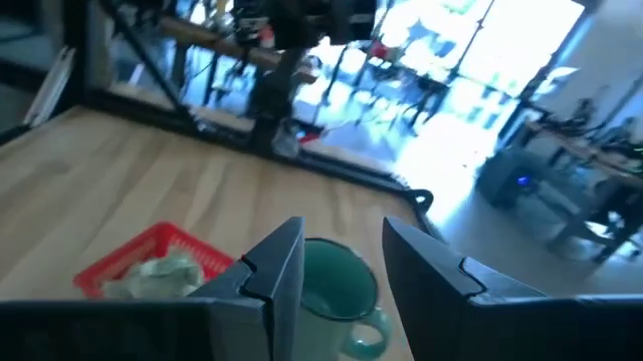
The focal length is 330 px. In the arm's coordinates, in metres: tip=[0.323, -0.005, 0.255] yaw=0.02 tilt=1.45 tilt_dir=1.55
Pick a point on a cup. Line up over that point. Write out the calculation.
Cup: pixel (340, 307)
Spot straight below the gripper: below the picture
Gap right in the picture ~ 0.082 m
Gap up in the picture ~ 0.171 m
Picture right, in the arm's axes = (cos(yaw), sin(yaw)) = (cos(0.02), sin(0.02)) = (1.000, 0.020)
Picture up, in the arm's axes = (-sin(yaw), cos(yaw)) = (-0.020, 1.000)
Move = gap right * picture right + gap up * picture up = 0.082 * (1.000, 0.020) + 0.171 * (-0.020, 1.000) = (0.079, 0.173) m
New position = tip + move = (0.323, -0.005) + (0.079, 0.173) = (0.402, 0.168) m
Distance to move = sqrt(0.079**2 + 0.173**2) = 0.190 m
Already lined up (within 0.02 m)? 0.190 >= 0.02, so no
